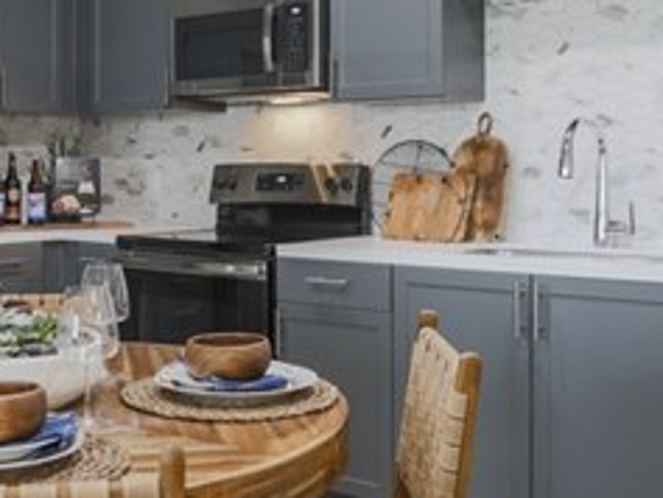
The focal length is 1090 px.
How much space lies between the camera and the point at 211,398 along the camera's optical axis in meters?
1.73

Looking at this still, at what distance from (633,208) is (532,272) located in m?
0.67

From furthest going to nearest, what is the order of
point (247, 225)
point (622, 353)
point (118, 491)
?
point (247, 225) > point (622, 353) > point (118, 491)

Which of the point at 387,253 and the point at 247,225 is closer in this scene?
the point at 387,253

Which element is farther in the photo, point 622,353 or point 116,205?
point 116,205

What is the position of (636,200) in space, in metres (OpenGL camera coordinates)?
(0.97, 0.16, -3.61)

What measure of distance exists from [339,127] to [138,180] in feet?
3.68

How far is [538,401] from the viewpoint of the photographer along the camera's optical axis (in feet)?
10.4

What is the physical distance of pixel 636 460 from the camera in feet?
9.87

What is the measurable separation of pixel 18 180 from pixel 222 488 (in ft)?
11.8

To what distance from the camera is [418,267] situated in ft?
10.8

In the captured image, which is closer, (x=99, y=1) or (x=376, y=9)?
(x=376, y=9)

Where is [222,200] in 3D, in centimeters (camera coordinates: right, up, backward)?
(-44, 20, -438)

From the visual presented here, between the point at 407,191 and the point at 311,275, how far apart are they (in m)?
0.65

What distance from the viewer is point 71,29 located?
464 centimetres

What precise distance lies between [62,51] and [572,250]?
2.32 m

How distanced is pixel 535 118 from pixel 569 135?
0.60ft

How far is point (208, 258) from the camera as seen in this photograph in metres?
3.70

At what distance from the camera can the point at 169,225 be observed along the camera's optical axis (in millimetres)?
4771

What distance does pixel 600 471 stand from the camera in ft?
10.1

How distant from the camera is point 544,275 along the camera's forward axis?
3100mm

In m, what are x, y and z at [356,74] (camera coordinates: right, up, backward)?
(0.08, 0.62, -3.84)

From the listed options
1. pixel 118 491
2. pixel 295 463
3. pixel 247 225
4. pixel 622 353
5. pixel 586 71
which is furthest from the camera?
pixel 247 225
